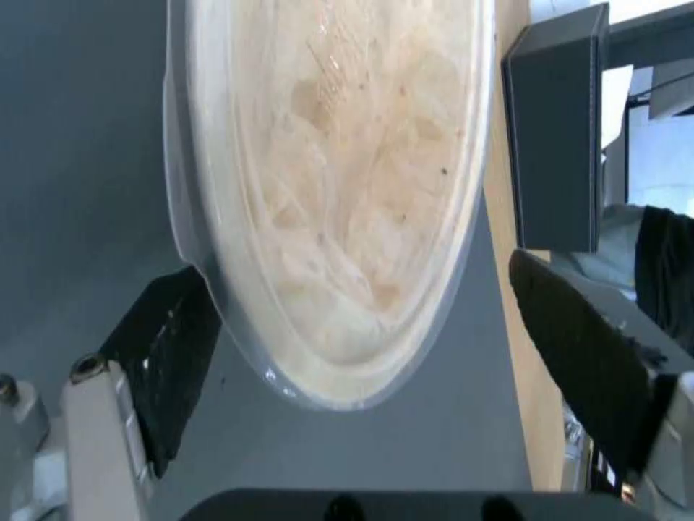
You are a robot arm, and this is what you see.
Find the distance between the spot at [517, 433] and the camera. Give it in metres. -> 0.507 m
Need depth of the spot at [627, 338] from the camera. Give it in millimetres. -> 77 mm
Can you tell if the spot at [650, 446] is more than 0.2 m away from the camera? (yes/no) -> No
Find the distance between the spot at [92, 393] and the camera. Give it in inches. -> 2.7 in
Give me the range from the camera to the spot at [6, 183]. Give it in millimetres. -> 97 mm
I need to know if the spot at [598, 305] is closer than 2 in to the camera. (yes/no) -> No
